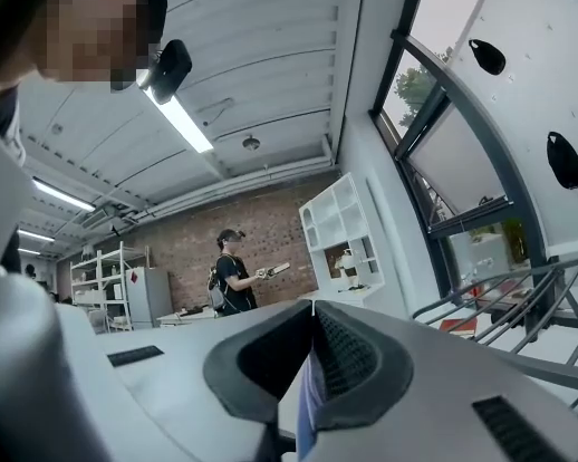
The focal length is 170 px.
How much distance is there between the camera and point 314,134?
226.2 centimetres

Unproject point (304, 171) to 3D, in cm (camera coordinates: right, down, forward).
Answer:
(22.1, -92.7, 251.8)

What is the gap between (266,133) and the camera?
82.56 inches

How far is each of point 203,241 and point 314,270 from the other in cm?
191.0

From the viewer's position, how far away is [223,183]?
8.229ft

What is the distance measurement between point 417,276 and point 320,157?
195.7cm

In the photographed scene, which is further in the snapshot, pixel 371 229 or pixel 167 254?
pixel 167 254

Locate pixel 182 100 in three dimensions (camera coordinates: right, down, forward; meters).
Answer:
(-1.146, -1.294, 1.346)

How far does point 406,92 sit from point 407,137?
1.455 feet

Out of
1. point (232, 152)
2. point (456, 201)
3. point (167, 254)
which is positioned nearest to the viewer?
point (456, 201)

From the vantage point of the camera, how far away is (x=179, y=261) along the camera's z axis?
9.364 feet

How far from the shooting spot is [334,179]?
264.6 centimetres

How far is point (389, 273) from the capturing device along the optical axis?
1393 millimetres

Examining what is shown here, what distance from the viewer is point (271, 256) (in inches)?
102.03

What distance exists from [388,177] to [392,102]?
820 mm

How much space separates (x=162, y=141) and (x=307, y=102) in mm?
1917

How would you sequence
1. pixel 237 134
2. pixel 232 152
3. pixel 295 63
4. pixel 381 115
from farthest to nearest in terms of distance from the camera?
pixel 232 152
pixel 237 134
pixel 381 115
pixel 295 63

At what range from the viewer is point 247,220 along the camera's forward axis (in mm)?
2762

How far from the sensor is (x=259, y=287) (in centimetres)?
254.0

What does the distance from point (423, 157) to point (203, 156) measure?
2.520 metres

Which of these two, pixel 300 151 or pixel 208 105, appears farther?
pixel 300 151

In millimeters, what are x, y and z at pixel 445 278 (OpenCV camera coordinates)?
(1361, 454, 1106)

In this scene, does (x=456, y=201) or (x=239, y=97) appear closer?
(x=456, y=201)
